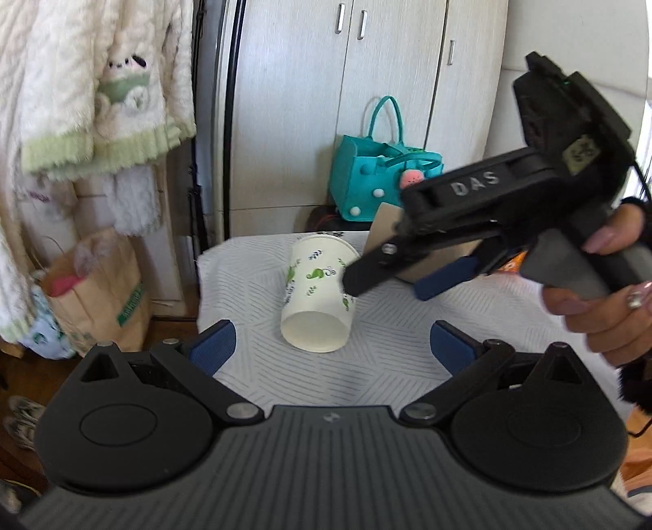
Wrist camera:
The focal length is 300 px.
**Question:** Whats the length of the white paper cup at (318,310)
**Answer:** approximately 9.9 cm

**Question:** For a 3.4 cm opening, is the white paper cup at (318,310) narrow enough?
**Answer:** nope

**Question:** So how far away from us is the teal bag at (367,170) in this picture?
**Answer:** approximately 74.2 cm

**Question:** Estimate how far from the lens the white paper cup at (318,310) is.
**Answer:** approximately 20.8 cm

